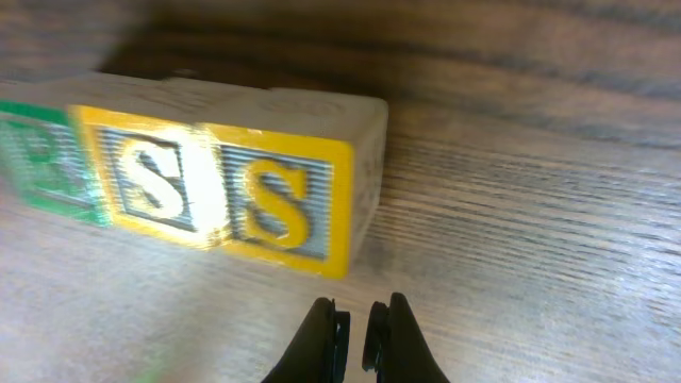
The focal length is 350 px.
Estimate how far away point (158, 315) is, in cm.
15.7
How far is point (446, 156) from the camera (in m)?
0.083
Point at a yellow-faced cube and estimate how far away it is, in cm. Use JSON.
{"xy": [301, 137], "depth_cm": 5.8}
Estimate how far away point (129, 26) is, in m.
0.092
